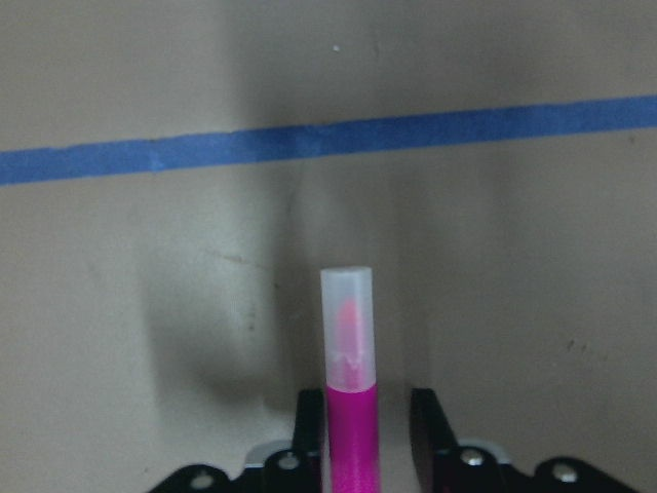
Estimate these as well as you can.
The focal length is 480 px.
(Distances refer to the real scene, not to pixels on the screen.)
(1) What is the distance between the point at column 149, row 383 and the point at column 216, row 341, measured point to point?
Solution: Approx. 25 mm
(2) What's the camera depth reading for the point at column 216, row 341?
Solution: Approx. 150 mm
(3) Say the depth of the point at column 32, row 173.
Solution: Approx. 143 mm
(4) If I drew a straight line from the point at column 420, row 391 to the point at column 32, row 173, how long would it be?
Solution: Approx. 138 mm
(5) What is the depth value of the point at column 420, row 391?
Solution: Approx. 153 mm
(6) Distance between the point at column 293, row 243 and the point at column 101, row 333 please
Solution: Approx. 66 mm
(7) Depth reading at the point at column 101, row 333?
Solution: Approx. 148 mm
